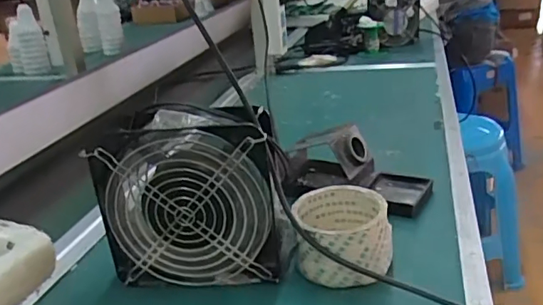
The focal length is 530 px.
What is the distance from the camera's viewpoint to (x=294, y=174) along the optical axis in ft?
2.219

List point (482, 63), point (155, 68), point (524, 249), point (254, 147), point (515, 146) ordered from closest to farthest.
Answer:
point (254, 147), point (155, 68), point (524, 249), point (482, 63), point (515, 146)

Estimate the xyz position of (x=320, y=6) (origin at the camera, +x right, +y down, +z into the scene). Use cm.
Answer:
(15.9, -47.4, 170.8)

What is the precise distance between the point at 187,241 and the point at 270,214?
7.5cm

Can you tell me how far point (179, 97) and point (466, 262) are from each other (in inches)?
34.70

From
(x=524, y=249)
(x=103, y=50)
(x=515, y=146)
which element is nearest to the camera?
(x=103, y=50)

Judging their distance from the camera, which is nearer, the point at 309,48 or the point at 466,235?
the point at 466,235

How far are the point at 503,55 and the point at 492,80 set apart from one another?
0.129 metres

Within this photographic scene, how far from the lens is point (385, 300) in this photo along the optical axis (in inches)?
16.68

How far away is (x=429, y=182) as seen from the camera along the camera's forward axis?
1.922 feet

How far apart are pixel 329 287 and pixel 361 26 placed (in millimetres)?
946

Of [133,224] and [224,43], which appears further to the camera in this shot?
[224,43]

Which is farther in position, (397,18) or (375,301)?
(397,18)

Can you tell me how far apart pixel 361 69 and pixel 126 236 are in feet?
2.646

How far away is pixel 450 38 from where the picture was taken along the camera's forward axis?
206.5 centimetres

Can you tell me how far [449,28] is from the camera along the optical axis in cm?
203.6

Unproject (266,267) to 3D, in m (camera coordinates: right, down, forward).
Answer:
(-0.004, 0.100, 0.458)

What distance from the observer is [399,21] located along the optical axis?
1.344 meters

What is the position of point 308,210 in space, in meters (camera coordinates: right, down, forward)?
(0.036, 0.055, 0.499)

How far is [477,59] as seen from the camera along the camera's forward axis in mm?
2317

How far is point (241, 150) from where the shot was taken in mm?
417

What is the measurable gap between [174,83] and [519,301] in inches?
47.95

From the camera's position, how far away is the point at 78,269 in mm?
517
